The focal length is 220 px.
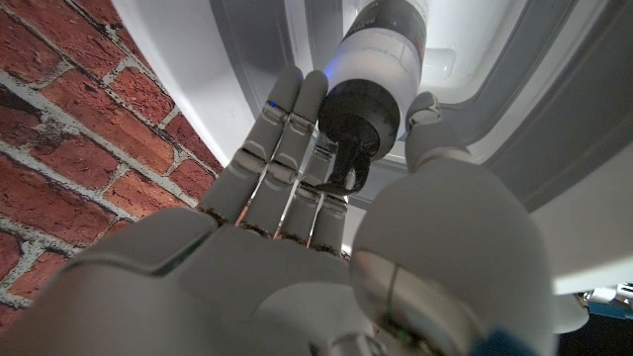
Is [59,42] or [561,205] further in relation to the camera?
[59,42]

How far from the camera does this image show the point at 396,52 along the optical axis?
0.394 feet

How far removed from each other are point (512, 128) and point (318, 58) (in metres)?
0.17

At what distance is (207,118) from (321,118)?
0.08m

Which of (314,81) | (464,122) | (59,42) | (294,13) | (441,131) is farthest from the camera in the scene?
(59,42)

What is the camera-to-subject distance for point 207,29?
123mm

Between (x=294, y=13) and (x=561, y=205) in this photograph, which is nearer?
(x=561, y=205)

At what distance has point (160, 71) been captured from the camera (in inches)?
4.56

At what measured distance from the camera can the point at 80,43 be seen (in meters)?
0.34

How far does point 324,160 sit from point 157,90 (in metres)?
0.43

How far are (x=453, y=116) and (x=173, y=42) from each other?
23.9cm

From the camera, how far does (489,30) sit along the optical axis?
7.83 inches

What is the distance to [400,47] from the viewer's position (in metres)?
0.12

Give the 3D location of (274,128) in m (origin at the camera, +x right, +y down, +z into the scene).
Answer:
(-0.023, -0.027, 0.110)

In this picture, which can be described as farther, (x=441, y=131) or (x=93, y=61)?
(x=93, y=61)

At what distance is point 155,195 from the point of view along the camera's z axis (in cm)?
39.2

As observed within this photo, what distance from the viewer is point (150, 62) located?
0.11m

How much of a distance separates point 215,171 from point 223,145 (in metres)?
0.34

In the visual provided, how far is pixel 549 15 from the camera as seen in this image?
0.484 ft

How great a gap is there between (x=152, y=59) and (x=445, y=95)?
0.826 feet

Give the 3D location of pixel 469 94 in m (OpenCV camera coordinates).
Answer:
(0.152, -0.086, 0.224)

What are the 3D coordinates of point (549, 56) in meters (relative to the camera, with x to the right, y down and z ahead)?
(0.149, -0.077, 0.143)

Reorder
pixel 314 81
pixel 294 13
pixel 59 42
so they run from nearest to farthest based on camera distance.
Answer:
1. pixel 314 81
2. pixel 294 13
3. pixel 59 42
